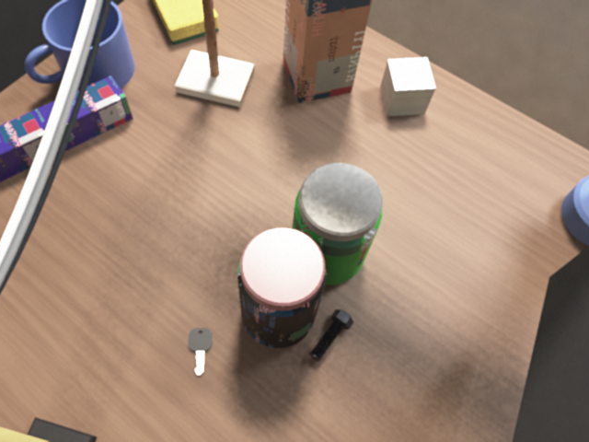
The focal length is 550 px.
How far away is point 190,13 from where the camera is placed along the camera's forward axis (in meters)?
0.690

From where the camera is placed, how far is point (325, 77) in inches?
25.15

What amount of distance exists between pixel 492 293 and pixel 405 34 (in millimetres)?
698

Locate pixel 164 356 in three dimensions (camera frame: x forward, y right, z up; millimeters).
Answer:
(517, -125, -130)

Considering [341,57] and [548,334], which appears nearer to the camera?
[548,334]

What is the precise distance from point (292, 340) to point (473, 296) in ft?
0.643

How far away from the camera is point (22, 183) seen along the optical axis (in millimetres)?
595

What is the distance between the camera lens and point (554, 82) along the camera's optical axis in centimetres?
97.5

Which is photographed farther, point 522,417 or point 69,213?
point 69,213

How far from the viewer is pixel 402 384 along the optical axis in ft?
1.704

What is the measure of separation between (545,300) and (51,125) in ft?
1.309

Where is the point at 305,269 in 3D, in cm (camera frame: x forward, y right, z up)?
(43.3, 0.8, -3.8)

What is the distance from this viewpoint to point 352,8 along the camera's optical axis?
1.828ft

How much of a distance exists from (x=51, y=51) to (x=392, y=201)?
1.376 feet

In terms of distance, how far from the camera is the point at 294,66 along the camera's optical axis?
0.643 metres

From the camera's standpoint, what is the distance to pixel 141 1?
2.411 ft

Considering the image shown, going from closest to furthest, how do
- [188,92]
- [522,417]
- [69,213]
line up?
1. [522,417]
2. [69,213]
3. [188,92]
